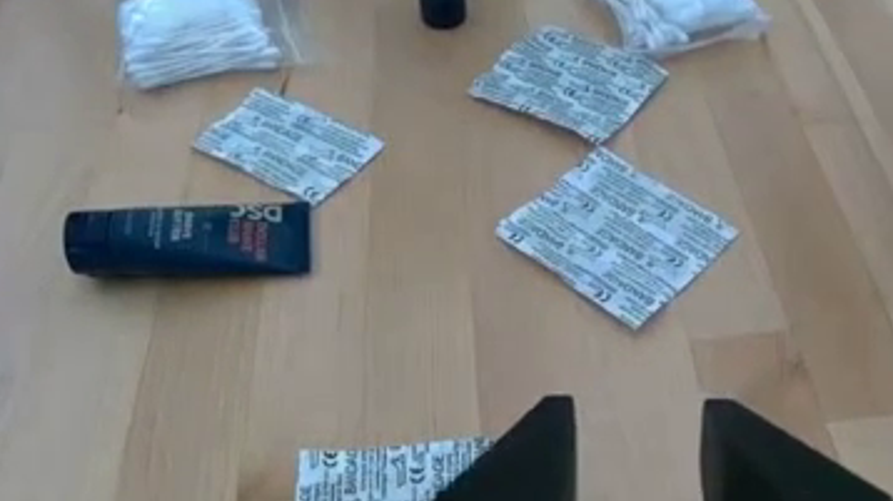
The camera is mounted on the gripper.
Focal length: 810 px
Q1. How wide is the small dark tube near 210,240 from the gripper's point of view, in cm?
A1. 3.2 cm

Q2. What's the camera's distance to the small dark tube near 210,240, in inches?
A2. 14.5 in

